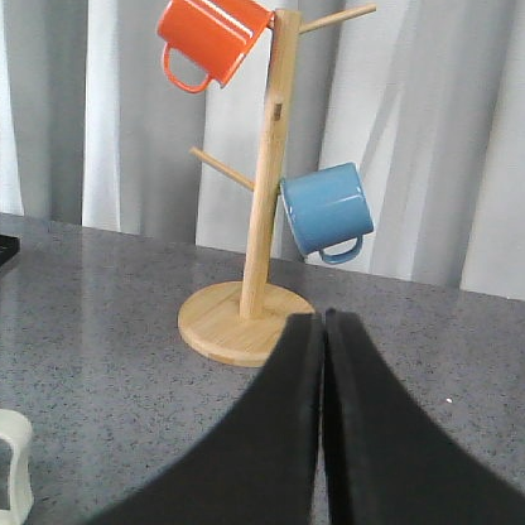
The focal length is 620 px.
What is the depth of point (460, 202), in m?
0.705
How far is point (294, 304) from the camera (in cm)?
60.6
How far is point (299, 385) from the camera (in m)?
0.086
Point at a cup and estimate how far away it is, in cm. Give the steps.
Pixel: (323, 202)
Opposite edges: (292, 227), (366, 205)
Size in the image = √((366 − 292)² + (227 − 205)²) = 77 px
True size ≈ 6.6 cm
Distance = focal length × true size / size in the image = 620 × 6.6 / 77 = 53.1 cm
